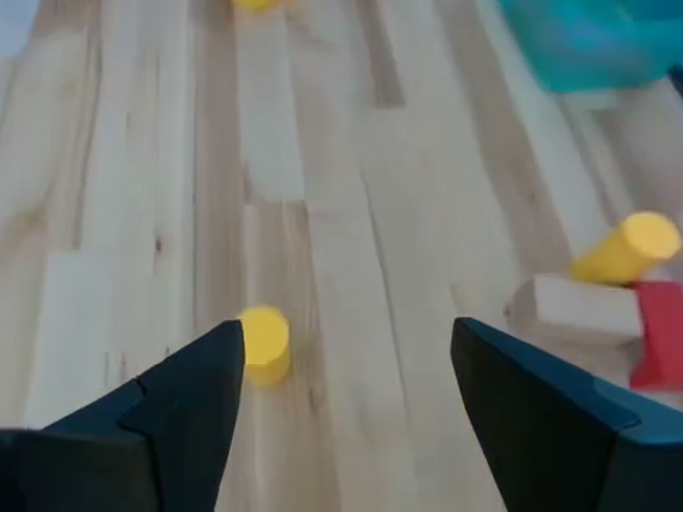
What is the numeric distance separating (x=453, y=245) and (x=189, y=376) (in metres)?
0.27

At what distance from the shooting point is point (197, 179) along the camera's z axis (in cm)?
32.6

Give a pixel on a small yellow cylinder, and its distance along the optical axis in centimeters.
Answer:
(262,343), 21.9 centimeters

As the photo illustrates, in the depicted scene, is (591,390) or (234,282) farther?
(234,282)

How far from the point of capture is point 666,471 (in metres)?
0.05

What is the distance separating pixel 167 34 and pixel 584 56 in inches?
13.26

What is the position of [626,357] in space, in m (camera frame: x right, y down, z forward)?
(0.175, 0.063, 0.297)

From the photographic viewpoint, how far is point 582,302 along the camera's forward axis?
0.28 metres

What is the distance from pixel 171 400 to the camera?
6.5cm

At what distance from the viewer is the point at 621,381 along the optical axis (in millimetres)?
290

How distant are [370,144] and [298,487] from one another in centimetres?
24.1

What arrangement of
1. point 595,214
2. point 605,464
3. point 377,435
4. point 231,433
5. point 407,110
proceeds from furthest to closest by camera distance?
point 407,110 → point 595,214 → point 377,435 → point 231,433 → point 605,464

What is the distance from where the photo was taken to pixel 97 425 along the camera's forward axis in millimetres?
57

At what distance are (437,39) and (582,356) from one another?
287 millimetres

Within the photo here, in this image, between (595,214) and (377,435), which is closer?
(377,435)

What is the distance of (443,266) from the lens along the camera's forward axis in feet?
1.03

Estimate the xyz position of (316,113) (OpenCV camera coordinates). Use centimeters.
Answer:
(-2.1, -11.3, 36.4)

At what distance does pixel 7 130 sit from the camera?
0.33 metres
